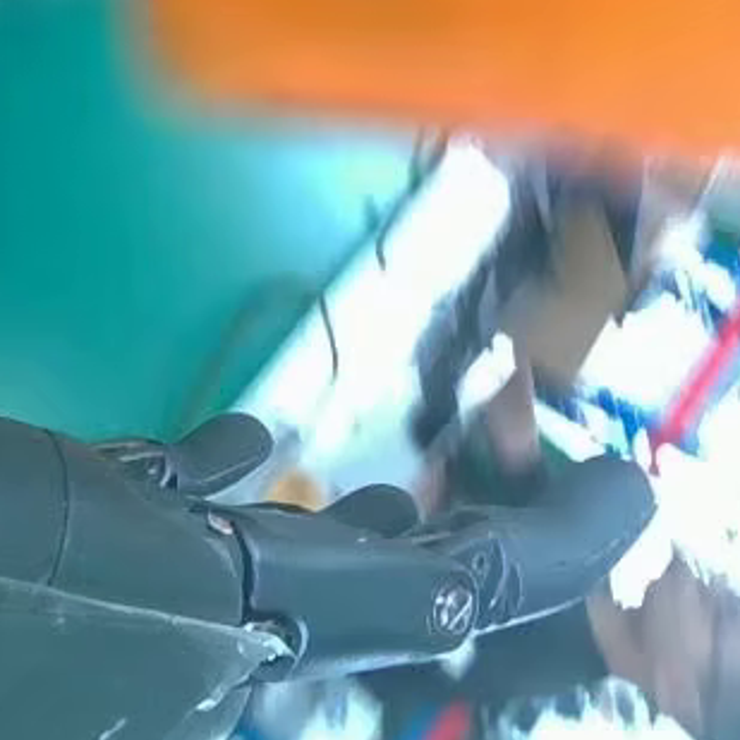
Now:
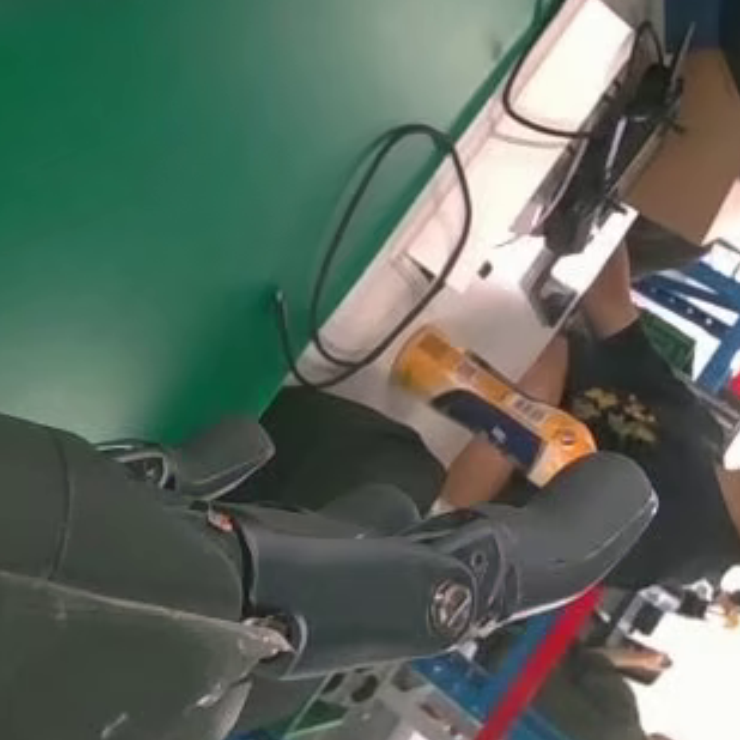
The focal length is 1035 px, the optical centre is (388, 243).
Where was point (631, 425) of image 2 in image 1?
hidden
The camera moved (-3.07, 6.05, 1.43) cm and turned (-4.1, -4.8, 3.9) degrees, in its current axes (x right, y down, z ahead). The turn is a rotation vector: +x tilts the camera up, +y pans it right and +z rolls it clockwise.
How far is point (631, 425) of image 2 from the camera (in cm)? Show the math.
Same point in image 1: hidden, so can't triangulate
Estimated depth ~ 127.5 cm
